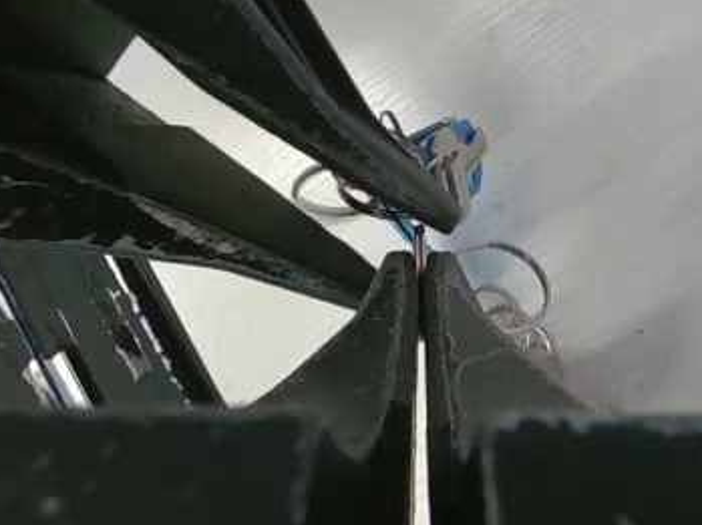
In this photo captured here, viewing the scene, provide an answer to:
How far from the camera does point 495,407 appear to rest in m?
0.078

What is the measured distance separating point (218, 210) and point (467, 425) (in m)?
0.080

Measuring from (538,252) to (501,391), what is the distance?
22.4cm

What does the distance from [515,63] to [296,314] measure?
0.456 ft

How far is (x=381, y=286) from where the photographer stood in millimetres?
123

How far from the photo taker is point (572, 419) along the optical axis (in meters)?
0.034

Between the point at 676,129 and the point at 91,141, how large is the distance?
218mm

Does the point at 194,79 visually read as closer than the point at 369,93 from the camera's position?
Yes

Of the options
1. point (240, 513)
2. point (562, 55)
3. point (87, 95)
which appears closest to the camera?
point (240, 513)

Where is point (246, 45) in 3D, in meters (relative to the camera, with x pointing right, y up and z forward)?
(-0.016, 0.033, 0.118)

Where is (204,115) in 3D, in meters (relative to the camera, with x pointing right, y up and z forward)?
(-0.064, 0.065, 0.347)

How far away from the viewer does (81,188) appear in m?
0.122

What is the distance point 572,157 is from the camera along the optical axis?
289 millimetres

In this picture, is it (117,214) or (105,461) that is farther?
(117,214)

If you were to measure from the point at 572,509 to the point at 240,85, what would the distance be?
10.0cm

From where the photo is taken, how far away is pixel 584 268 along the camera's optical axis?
292 mm

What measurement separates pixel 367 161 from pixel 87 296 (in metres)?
0.272

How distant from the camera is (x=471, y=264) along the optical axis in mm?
309

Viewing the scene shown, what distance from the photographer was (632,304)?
0.287 metres

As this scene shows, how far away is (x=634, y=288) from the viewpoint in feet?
0.939

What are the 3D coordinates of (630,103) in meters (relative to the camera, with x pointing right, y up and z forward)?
(0.104, 0.059, 0.278)

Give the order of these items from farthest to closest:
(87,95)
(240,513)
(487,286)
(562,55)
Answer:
(487,286)
(562,55)
(87,95)
(240,513)

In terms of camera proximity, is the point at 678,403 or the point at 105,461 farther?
the point at 678,403
